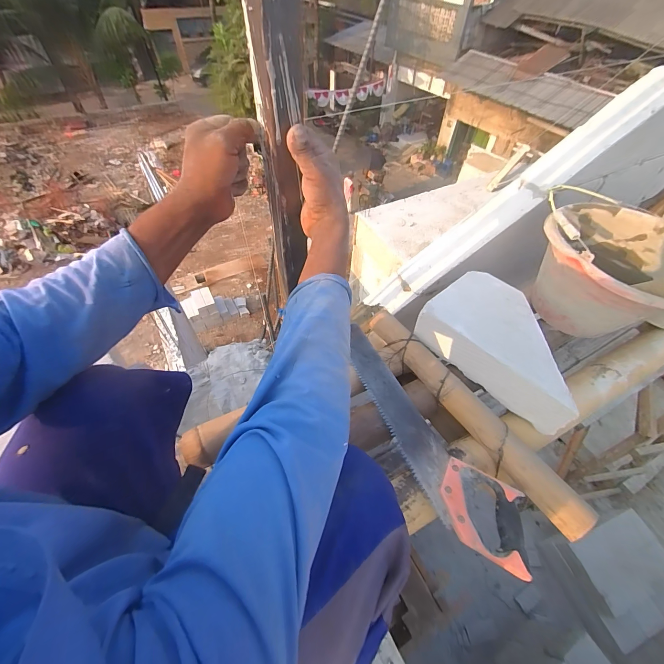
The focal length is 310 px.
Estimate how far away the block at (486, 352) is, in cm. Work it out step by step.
Endpoints: (427, 302), (578, 417)
True span ≈ 38.3 cm
Apparent span = sqrt((578 - 427)^2 + (417 - 302)^2) = 190 px
Depth = focal length * true span / apparent span = 310 * 38.3 / 190 = 62.5 cm
